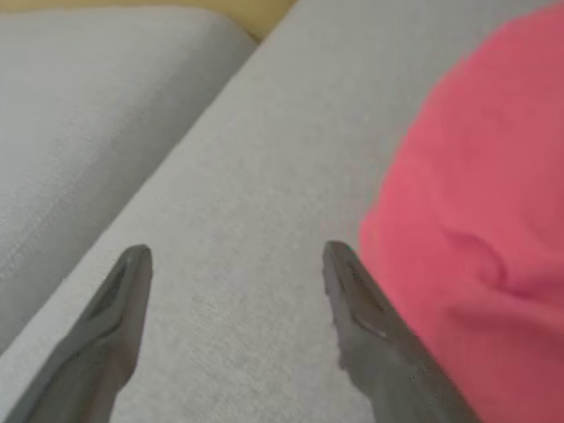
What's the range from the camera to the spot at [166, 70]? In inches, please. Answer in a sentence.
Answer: Relative to the camera, the spot at [166, 70] sits at a depth of 20.1 inches.
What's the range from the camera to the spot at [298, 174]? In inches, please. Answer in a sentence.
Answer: Relative to the camera, the spot at [298, 174] sits at a depth of 10.9 inches.
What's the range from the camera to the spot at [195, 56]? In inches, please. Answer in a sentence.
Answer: Relative to the camera, the spot at [195, 56] sits at a depth of 20.9 inches.
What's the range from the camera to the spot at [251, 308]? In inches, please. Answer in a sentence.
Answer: Relative to the camera, the spot at [251, 308] sits at a depth of 9.0 inches.
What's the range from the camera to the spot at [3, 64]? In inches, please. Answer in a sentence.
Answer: Relative to the camera, the spot at [3, 64] sits at a depth of 24.8 inches.
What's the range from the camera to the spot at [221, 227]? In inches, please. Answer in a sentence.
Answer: Relative to the camera, the spot at [221, 227] sits at a depth of 10.7 inches.
